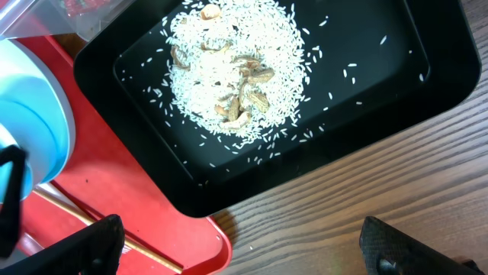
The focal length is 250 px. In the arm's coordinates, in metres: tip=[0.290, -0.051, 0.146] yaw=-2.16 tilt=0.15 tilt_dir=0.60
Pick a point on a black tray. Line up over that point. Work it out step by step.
Black tray: pixel (424, 26)
Where the gripper would land: (264, 115)
Error right in the image ≈ 0.119 m
Error up in the image ≈ 0.077 m
Image right, in the arm's axes = (cos(yaw), sin(yaw)) = (cos(-2.16), sin(-2.16)) = (-0.556, -0.831)
Image up, in the arm's axes = (-sin(yaw), cos(yaw)) = (0.831, -0.556)
Move = error right × image right + error up × image up = 0.119 × (-0.556, -0.831) + 0.077 × (0.831, -0.556) = (-0.002, -0.142) m
Target = tip + move = (0.290, -0.051) + (-0.002, -0.142) = (0.288, -0.193) m
Distance to move = √((-0.002)² + (-0.142)²) = 0.142 m
Lined up to begin with (within 0.02 m)? 0.142 ≥ 0.02, so no
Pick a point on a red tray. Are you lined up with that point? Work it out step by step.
Red tray: pixel (104, 180)
Where the gripper would land: (264, 115)
Error right in the image ≈ -0.195 m
Error up in the image ≈ -0.094 m
Image right, in the arm's axes = (cos(yaw), sin(yaw)) = (cos(-2.16), sin(-2.16)) = (-0.556, -0.831)
Image up, in the arm's axes = (-sin(yaw), cos(yaw)) = (0.831, -0.556)
Move = error right × image right + error up × image up = -0.195 × (-0.556, -0.831) + (-0.094) × (0.831, -0.556) = (0.030, 0.214) m
Target = tip + move = (0.290, -0.051) + (0.030, 0.214) = (0.320, 0.163) m
Distance to move = √(0.030² + 0.214²) = 0.216 m
Lined up (within 0.02 m)? 0.216 ≥ 0.02, so no
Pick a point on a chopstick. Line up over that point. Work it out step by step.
Chopstick: pixel (80, 216)
Where the gripper would land: (264, 115)
Error right in the image ≈ -0.236 m
Error up in the image ≈ -0.148 m
Image right, in the arm's axes = (cos(yaw), sin(yaw)) = (cos(-2.16), sin(-2.16)) = (-0.556, -0.831)
Image up, in the arm's axes = (-sin(yaw), cos(yaw)) = (0.831, -0.556)
Move = error right × image right + error up × image up = -0.236 × (-0.556, -0.831) + (-0.148) × (0.831, -0.556) = (0.008, 0.278) m
Target = tip + move = (0.290, -0.051) + (0.008, 0.278) = (0.298, 0.227) m
Distance to move = √(0.008² + 0.278²) = 0.278 m
Lined up to begin with (within 0.02 m)? 0.278 ≥ 0.02, so no
